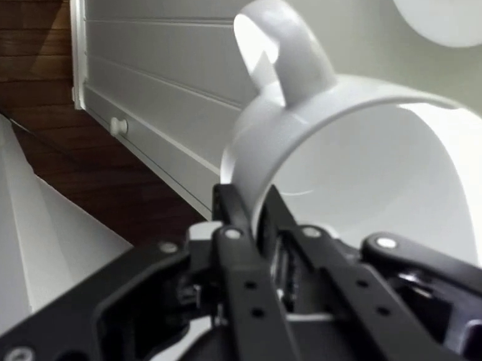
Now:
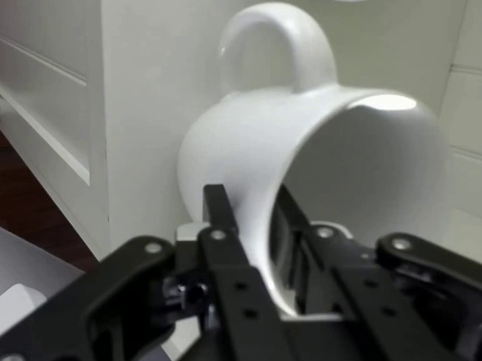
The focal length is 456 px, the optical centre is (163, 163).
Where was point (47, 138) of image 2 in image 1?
[183, 151]
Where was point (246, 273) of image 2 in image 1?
on the gripper
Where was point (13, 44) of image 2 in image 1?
[148, 76]
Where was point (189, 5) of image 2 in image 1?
[329, 50]
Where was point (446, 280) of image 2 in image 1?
on the gripper
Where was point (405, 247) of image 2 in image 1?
on the gripper
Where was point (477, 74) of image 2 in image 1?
out of view
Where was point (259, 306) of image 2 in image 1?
on the gripper
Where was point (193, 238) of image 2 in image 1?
on the gripper
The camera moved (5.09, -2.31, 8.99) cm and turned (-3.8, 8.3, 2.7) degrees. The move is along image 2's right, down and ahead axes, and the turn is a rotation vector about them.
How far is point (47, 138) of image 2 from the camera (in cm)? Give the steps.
In image 1: (183, 151)
Lens distortion: small
Corrected for the turn = (183, 151) rotated by (3.8, -8.3, -2.7) degrees = (115, 121)
Shift in x = 115 - 47 = 68 px
Pixels from centre = 115 - 163 = -48 px
Depth = (focal length × move right - pixels from centre × move ahead) / shift = (456 × 5.09 - (-48) × 8.99) / 68 = (2321.04 - (-431.52)) / 68 = 2752.56 / 68 = 40.5 cm
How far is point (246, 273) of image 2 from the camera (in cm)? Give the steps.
In image 1: it moves with the camera, so can't triangulate
Depth ≈ 10.2 cm
